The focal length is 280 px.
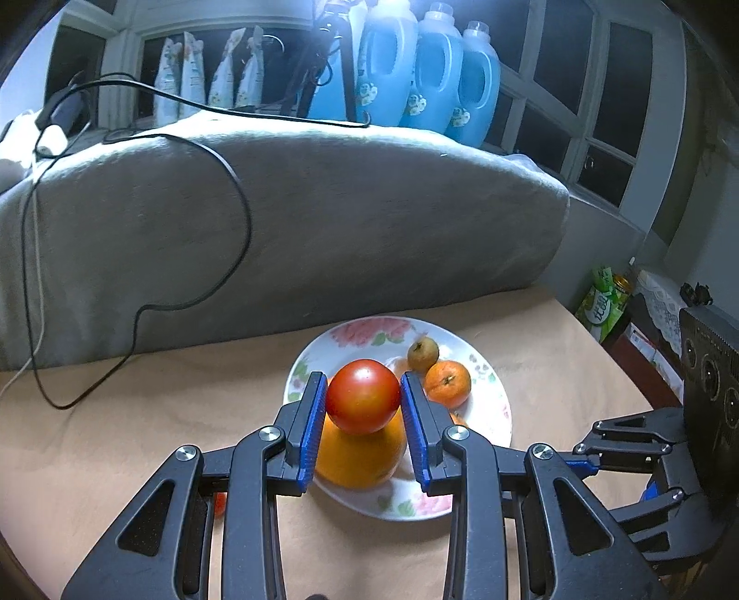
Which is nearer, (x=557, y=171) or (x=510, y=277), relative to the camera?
(x=510, y=277)

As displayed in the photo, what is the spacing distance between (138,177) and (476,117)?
0.556 meters

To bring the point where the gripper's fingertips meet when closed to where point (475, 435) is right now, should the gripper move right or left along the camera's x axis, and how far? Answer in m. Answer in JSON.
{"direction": "right", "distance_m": 0.034}

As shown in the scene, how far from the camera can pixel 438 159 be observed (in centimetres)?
21.4

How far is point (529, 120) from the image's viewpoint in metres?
1.019

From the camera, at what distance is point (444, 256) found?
29.3 centimetres

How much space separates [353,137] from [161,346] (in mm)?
250

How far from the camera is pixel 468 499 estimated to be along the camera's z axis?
52 millimetres

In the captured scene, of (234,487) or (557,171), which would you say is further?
(557,171)

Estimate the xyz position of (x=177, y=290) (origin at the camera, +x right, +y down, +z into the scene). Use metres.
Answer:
(-0.153, -0.014, 0.196)

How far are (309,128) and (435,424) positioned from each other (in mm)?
195

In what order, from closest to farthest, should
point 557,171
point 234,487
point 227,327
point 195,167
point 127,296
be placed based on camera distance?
point 234,487 → point 195,167 → point 127,296 → point 227,327 → point 557,171

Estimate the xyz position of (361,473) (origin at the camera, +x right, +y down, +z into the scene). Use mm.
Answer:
(-2, 84, 126)

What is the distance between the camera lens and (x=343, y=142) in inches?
7.04

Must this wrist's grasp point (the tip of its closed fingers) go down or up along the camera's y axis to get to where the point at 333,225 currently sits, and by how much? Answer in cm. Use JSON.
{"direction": "up", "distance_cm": 10.0}

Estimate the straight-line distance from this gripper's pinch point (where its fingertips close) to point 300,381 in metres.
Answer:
0.091

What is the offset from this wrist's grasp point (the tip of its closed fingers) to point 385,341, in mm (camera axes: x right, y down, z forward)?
(20, -3, 130)

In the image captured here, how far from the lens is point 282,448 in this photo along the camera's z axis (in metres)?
0.075

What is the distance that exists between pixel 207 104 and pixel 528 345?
0.773m

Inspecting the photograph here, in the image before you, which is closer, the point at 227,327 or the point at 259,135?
the point at 259,135

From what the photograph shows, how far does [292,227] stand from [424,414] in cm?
17.1

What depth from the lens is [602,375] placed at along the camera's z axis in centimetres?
28.0

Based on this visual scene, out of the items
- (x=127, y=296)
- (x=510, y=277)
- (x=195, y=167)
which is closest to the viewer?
(x=195, y=167)

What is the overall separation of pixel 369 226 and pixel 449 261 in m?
0.115

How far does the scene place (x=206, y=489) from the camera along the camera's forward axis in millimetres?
63

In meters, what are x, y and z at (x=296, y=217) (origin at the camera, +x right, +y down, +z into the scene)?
(-0.052, -0.068, 0.203)

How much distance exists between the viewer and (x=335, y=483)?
0.136 meters
